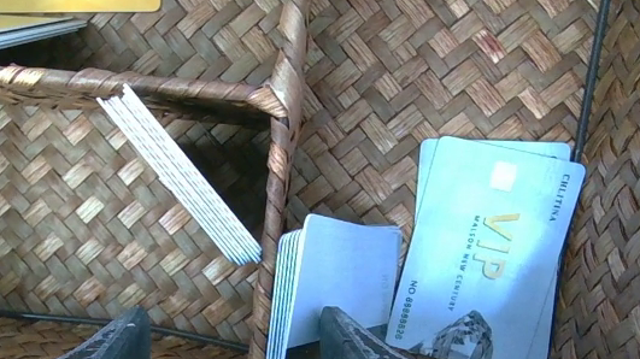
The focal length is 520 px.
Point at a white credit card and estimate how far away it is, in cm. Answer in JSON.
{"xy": [498, 190], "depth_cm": 19.6}
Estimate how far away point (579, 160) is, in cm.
19.5
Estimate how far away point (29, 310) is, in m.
0.228
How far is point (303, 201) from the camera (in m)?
0.210
